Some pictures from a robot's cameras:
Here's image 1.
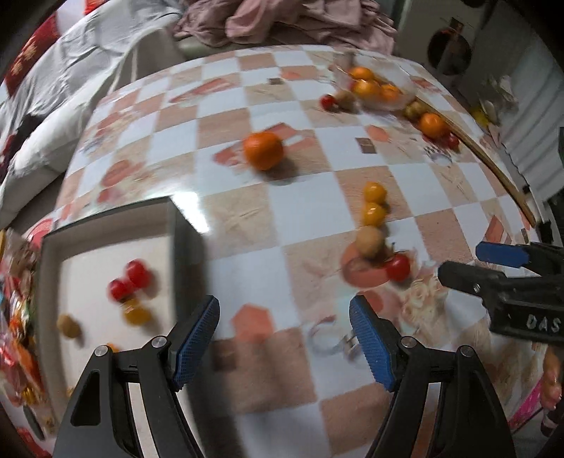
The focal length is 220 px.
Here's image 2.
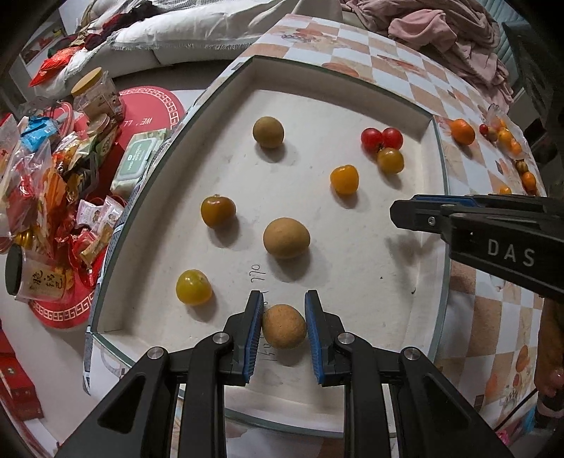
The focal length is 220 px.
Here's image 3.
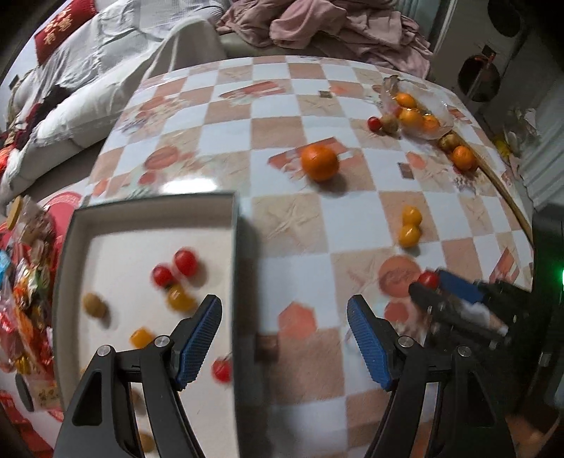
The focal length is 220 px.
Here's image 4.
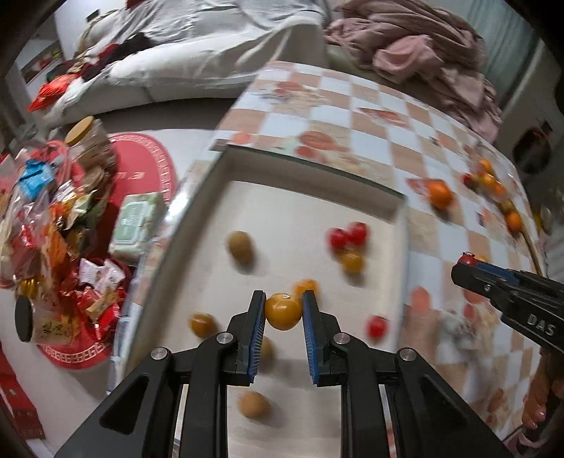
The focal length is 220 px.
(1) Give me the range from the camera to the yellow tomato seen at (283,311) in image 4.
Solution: Its depth is about 0.104m.
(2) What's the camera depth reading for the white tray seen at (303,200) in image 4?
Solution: It's 0.230m away.
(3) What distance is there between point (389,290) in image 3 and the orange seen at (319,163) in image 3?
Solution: Close to 0.131m.
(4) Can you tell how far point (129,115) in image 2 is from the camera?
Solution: About 0.426m.
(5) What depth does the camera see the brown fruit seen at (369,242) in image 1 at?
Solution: Close to 0.152m.
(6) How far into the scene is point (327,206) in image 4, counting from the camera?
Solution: Point (327,206) in image 4 sits about 0.230m away.
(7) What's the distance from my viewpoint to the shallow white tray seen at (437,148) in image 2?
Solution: Depth: 0.153m.
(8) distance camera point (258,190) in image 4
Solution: Somewhere near 0.232m.
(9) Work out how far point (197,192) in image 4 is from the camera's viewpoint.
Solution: About 0.189m from the camera.
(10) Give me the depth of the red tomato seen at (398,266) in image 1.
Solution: Somewhere near 0.147m.
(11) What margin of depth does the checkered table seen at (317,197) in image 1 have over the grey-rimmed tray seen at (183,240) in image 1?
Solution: by 0.029m
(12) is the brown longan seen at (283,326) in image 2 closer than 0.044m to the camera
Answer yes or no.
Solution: No.
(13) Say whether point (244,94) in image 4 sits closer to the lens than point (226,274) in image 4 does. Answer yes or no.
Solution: No.
